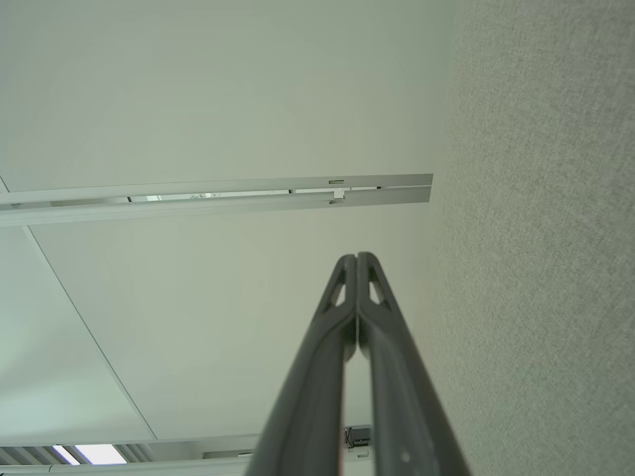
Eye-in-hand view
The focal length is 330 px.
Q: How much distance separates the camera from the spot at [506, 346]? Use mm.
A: The depth is 225 millimeters.
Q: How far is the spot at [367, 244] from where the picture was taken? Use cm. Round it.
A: It's 85 centimeters away.
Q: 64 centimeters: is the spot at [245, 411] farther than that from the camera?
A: Yep.
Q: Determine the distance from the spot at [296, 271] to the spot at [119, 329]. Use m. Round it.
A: About 0.57 meters.
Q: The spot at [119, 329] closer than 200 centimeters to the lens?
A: Yep.
